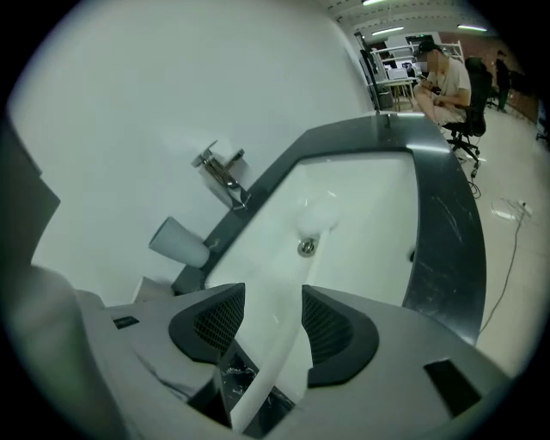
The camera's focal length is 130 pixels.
From where this photo was taken, how far away is the point at (241, 220)? Give it in mm. A rough figure will do. 339 mm
Distance from the point at (235, 253) to the point at (241, 220)? Give it in mm. A rough figure will do. 89 mm
Straight-line distance, the point at (254, 201) to the point at (257, 106)? Give it in mm. A rough figure will do. 375 mm
What's the z-distance of the point at (185, 167) from the camera? Give it in mm. A rough figure will do. 296 mm
the point at (257, 106) vs the point at (198, 259), which is further away The point at (257, 106)
What is the distance between the point at (162, 184) and the point at (198, 259), measured point to point? Give it in mm. A rough figure will do. 214 mm
closest to cam between the point at (254, 201) and the point at (235, 253)? The point at (235, 253)
